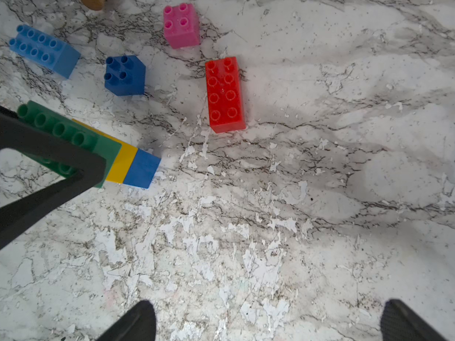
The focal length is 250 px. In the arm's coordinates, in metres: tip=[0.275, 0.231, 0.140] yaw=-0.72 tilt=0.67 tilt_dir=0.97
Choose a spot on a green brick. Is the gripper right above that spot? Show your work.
Green brick: pixel (45, 119)
Where the gripper would land: (276, 266)
Gap right in the picture ≈ -0.135 m
Gap up in the picture ≈ 0.090 m
Picture right, in the arm's axes = (cos(yaw), sin(yaw)) = (cos(-0.72), sin(-0.72)) = (0.752, -0.659)
Picture up, in the arm's axes = (-sin(yaw), cos(yaw)) = (0.659, 0.752)
Move = gap right × picture right + gap up × picture up = -0.135 × (0.752, -0.659) + 0.090 × (0.659, 0.752) = (-0.042, 0.157) m
New position = tip + move = (0.275, 0.231) + (-0.042, 0.157) = (0.233, 0.388) m
Distance to move = √((-0.042)² + 0.157²) = 0.163 m
Lined up (within 0.02 m)? 0.163 ≥ 0.02, so no
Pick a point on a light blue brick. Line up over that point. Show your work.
Light blue brick: pixel (33, 44)
Where the gripper would land: (276, 266)
Gap right in the picture ≈ -0.264 m
Gap up in the picture ≈ 0.214 m
Picture right, in the arm's axes = (cos(yaw), sin(yaw)) = (cos(-0.72), sin(-0.72)) = (0.752, -0.659)
Picture up, in the arm's axes = (-sin(yaw), cos(yaw)) = (0.659, 0.752)
Move = gap right × picture right + gap up × picture up = -0.264 × (0.752, -0.659) + 0.214 × (0.659, 0.752) = (-0.058, 0.335) m
New position = tip + move = (0.275, 0.231) + (-0.058, 0.335) = (0.217, 0.566) m
Distance to move = √((-0.058)² + 0.335²) = 0.340 m
Lined up before the move (within 0.02 m)? 0.340 ≥ 0.02, so no
